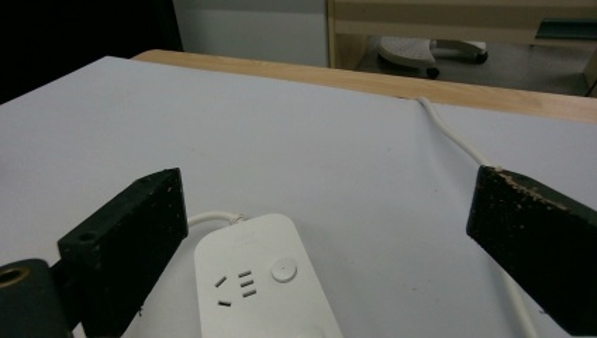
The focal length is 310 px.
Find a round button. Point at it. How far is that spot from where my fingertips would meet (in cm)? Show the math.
Where the fingertips would meet: at (322, 186), depth ≈ 11.2 cm
Round button: at (285, 266), depth ≈ 17.8 cm
Forward = object depth - fingertip depth = 17.8 - 11.2 = 6.6 cm
Right of the fingertips ≈ -1.6 cm
Down from the fingertips ≈ 5.1 cm
Straight-line distance = √(forward² + right² + down²) = √(6.6² + (-1.6)² + 5.1²) = 8.5 cm
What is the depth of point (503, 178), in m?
0.081
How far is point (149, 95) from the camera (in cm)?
45.8
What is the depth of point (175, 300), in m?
0.202
